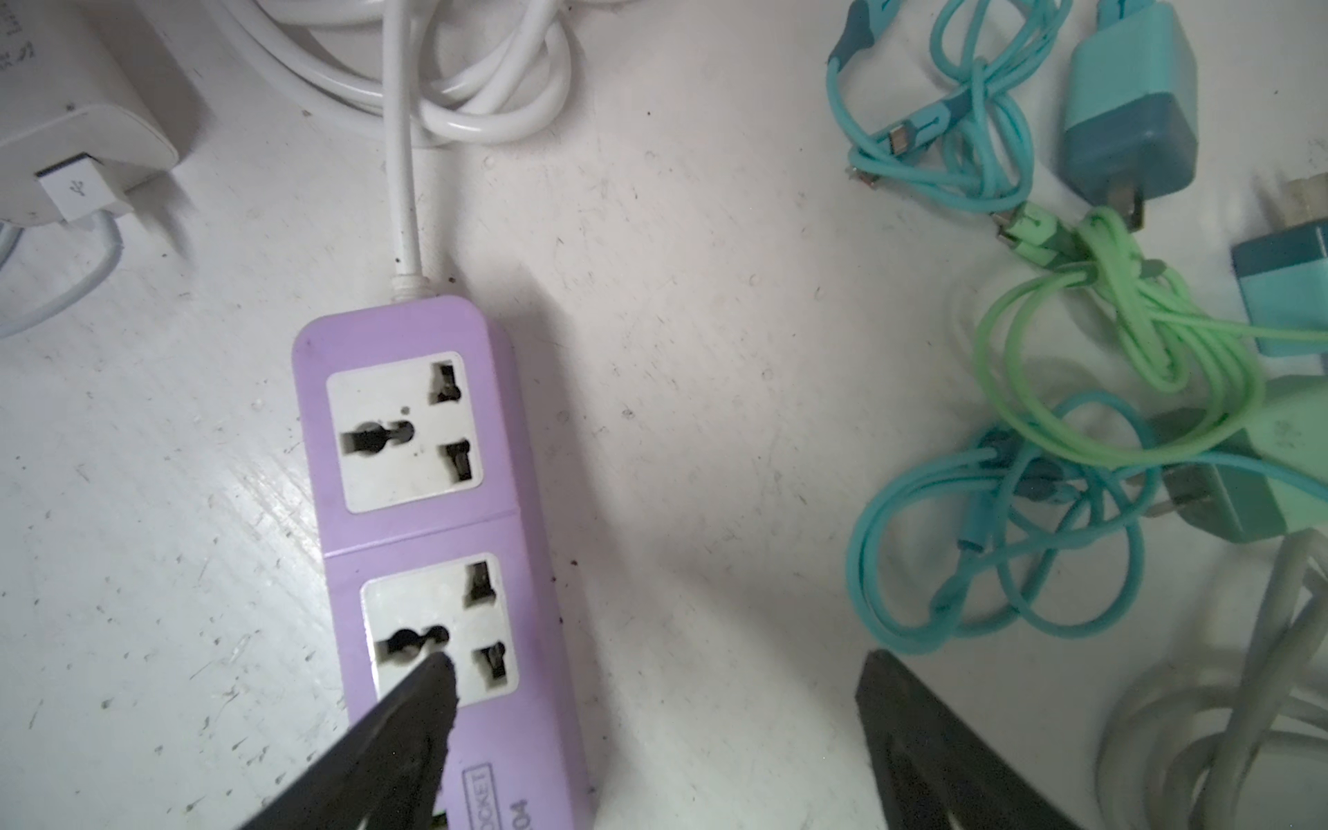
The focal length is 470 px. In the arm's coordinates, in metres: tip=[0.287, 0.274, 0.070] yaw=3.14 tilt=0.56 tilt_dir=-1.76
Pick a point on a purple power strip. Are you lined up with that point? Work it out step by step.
Purple power strip: at (417, 460)
Going straight down, the gripper lands at: (635, 588)
Gap right in the image ≈ -0.058 m
Gap up in the image ≈ 0.040 m
Image right, in the arm's axes = (cos(yaw), sin(yaw)) = (cos(3.14), sin(3.14)) = (-1.000, 0.002)
Image up, in the arm's axes = (-sin(yaw), cos(yaw)) = (-0.002, -1.000)
Move = gap right · image right + gap up · image up = -0.058 · (-1.000, 0.002) + 0.040 · (-0.002, -1.000) = (0.058, -0.040) m
New position = tip + move = (0.287, 0.274) + (0.058, -0.040) = (0.345, 0.234) m
Length of the move = √(0.058² + (-0.040)²) = 0.070 m
Lined up (within 0.02 m)? 0.070 ≥ 0.02, so no
